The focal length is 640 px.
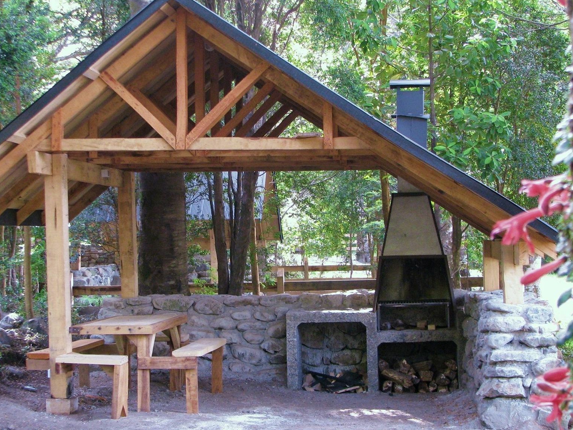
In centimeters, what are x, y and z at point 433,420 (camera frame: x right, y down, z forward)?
(145, 203, 639)

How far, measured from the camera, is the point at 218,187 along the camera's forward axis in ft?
35.8

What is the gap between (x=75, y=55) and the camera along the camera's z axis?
53.5 feet

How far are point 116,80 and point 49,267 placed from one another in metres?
2.02

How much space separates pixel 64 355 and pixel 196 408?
146cm

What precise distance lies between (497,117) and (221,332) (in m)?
4.52

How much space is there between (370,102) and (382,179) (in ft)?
7.27

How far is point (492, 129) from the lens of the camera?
8.59 m

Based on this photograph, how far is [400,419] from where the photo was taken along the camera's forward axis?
255 inches

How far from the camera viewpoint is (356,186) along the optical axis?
1337 centimetres

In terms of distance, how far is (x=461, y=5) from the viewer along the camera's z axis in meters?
9.88

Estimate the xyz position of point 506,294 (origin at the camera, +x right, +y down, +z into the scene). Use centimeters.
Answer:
(212, 77, 626)

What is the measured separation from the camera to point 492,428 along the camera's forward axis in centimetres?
565

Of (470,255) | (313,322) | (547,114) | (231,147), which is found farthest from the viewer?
(470,255)

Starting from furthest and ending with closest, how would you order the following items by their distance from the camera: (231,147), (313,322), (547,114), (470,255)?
(470,255) → (547,114) → (313,322) → (231,147)

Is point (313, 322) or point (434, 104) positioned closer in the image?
point (313, 322)

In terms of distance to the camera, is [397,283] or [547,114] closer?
[397,283]

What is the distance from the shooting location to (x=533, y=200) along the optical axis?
10.4 meters

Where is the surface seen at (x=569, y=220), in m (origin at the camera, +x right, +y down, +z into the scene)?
(0.73, 0.01, 1.69)

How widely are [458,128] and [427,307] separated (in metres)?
2.68

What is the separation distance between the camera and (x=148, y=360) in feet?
21.2

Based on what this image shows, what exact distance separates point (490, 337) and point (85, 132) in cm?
477

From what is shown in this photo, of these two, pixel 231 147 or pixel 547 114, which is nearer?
pixel 231 147
